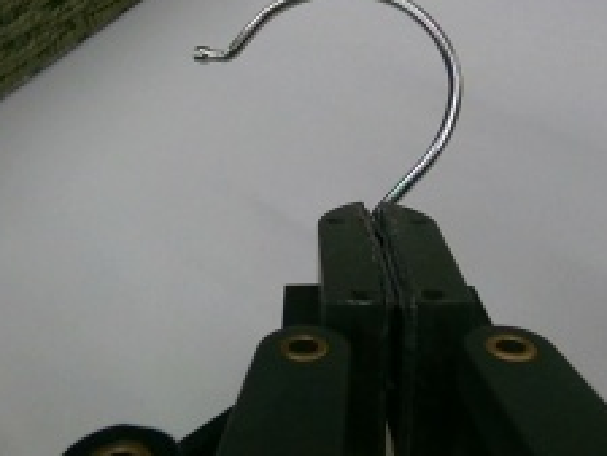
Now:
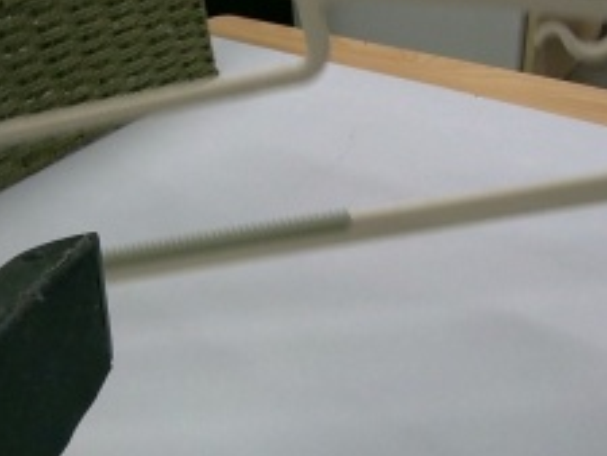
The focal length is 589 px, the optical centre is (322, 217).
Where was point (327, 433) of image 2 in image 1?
out of view
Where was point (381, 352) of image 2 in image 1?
out of view
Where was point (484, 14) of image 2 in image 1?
out of view
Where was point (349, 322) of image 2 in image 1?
out of view
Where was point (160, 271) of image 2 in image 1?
out of view
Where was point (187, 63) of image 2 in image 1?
out of view
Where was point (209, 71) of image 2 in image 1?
out of view
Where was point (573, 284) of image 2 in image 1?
out of view
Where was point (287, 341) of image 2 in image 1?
out of view
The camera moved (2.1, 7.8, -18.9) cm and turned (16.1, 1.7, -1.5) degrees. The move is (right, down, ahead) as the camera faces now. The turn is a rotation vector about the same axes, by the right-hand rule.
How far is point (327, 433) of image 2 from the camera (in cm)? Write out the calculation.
Same point in image 1: out of view, so can't triangulate
Depth by eye ≈ 23.3 cm
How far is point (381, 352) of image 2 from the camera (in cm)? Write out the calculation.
Same point in image 1: out of view, so can't triangulate
Depth by eye ≈ 26.2 cm
